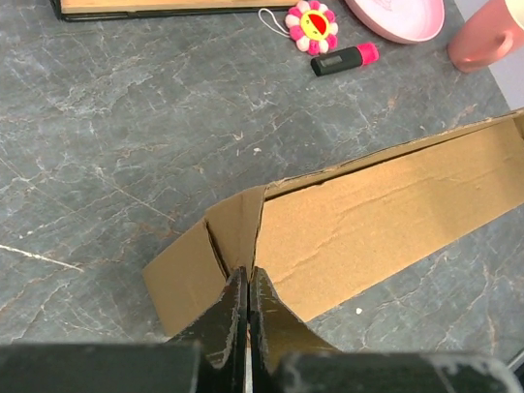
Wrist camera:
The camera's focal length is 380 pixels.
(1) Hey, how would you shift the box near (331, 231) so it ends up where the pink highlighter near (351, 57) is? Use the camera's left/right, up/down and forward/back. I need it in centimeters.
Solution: 8.3 cm to the right, 22.2 cm up, 28.3 cm forward
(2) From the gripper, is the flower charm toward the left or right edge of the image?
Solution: Right
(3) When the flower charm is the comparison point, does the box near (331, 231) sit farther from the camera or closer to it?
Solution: Closer
